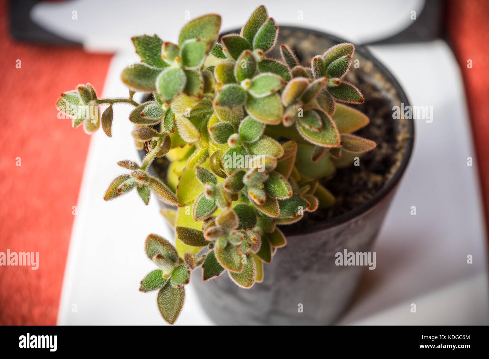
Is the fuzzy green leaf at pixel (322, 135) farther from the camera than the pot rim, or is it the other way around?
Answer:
the pot rim
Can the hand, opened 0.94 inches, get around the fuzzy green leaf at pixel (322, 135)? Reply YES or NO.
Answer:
YES
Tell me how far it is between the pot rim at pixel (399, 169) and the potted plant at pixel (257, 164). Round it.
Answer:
approx. 3 inches
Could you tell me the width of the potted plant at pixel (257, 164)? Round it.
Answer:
approx. 5 inches
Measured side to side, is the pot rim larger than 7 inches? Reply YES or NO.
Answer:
NO
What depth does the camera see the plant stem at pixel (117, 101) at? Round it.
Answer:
approx. 10 inches
